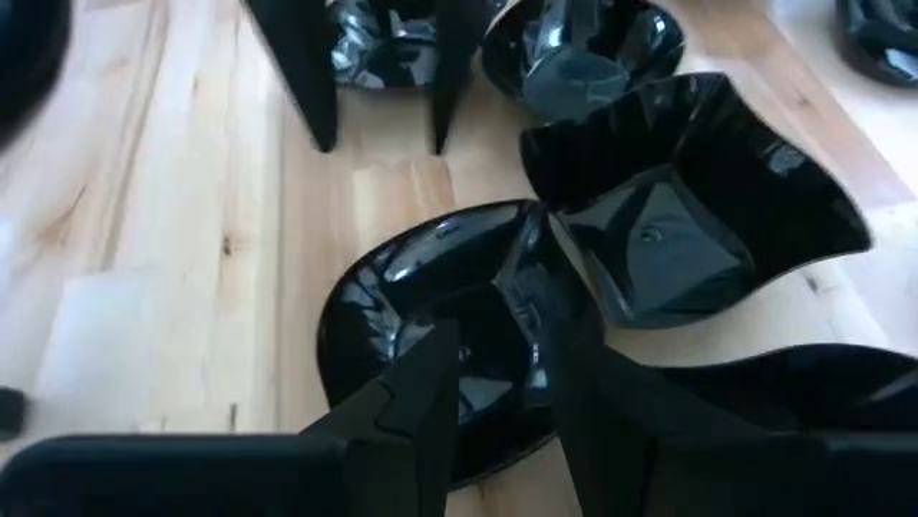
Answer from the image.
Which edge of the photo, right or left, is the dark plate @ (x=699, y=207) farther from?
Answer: left
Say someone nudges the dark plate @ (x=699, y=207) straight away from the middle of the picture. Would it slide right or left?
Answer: right
